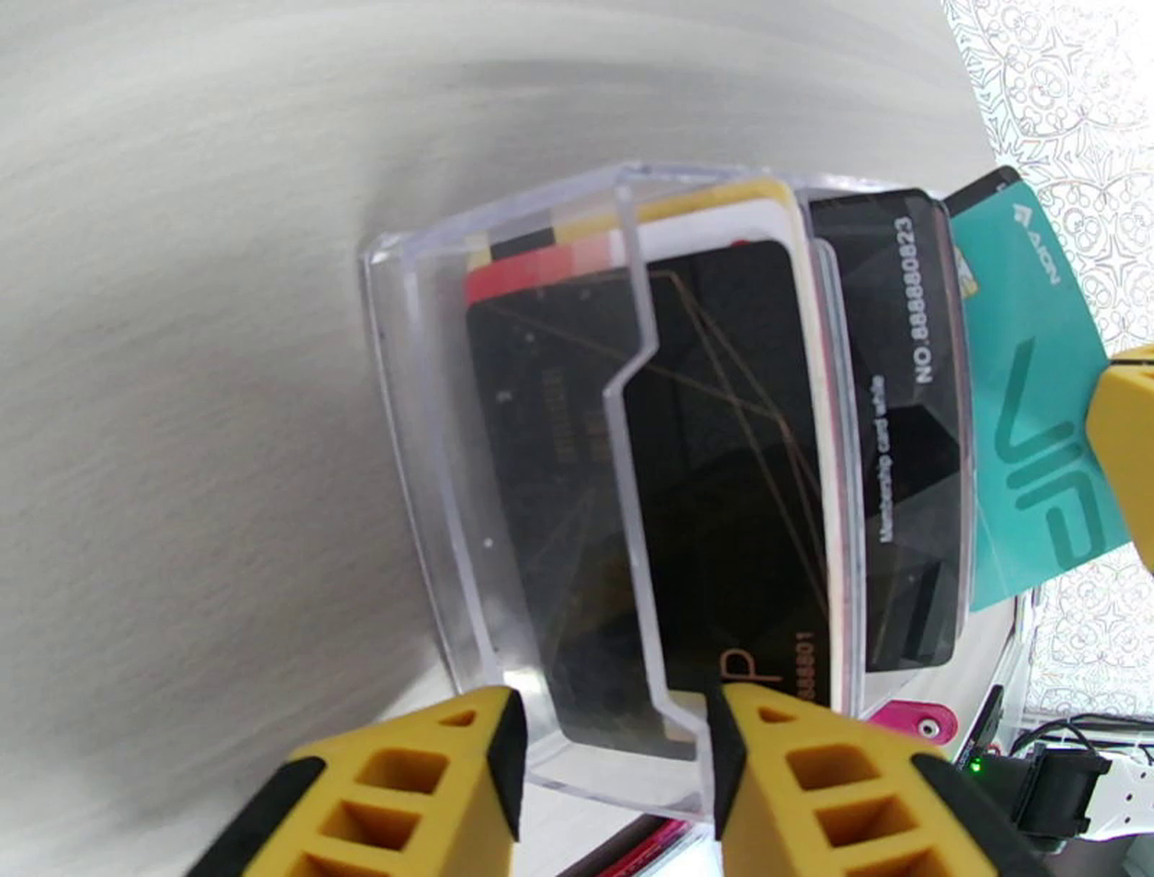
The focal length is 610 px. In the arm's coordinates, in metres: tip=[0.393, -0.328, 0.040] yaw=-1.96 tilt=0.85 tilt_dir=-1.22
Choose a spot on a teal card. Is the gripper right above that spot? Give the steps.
Teal card: at (1047, 509)
Going straight down, the gripper lands at: (595, 723)
Gap right in the picture ≈ 0.078 m
Gap up in the picture ≈ 0.033 m
Picture right, in the arm's axes = (cos(yaw), sin(yaw)) = (cos(-1.96), sin(-1.96)) = (-0.379, -0.925)
Picture up, in the arm's axes = (-sin(yaw), cos(yaw)) = (0.925, -0.379)
Move = gap right × picture right + gap up × picture up = 0.078 × (-0.379, -0.925) + 0.033 × (0.925, -0.379) = (0.001, -0.085) m
Goal = tip + move = (0.393, -0.328) + (0.001, -0.085) = (0.394, -0.413) m
Length of the move = √(0.001² + (-0.085)²) = 0.085 m
Lined up (within 0.02 m)? 0.085 ≥ 0.02, so no
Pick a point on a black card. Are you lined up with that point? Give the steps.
Black card: at (892, 244)
Going straight down, the gripper lands at: (595, 723)
Gap right in the picture ≈ 0.028 m
Gap up in the picture ≈ 0.079 m
Picture right, in the arm's axes = (cos(yaw), sin(yaw)) = (cos(-1.96), sin(-1.96)) = (-0.379, -0.925)
Picture up, in the arm's axes = (-sin(yaw), cos(yaw)) = (0.925, -0.379)
Move = gap right × picture right + gap up × picture up = 0.028 × (-0.379, -0.925) + 0.079 × (0.925, -0.379) = (0.062, -0.056) m
Goal = tip + move = (0.393, -0.328) + (0.062, -0.056) = (0.455, -0.384) m
Length of the move = √(0.062² + (-0.056)²) = 0.084 m
Lined up (within 0.02 m)? 0.084 ≥ 0.02, so no
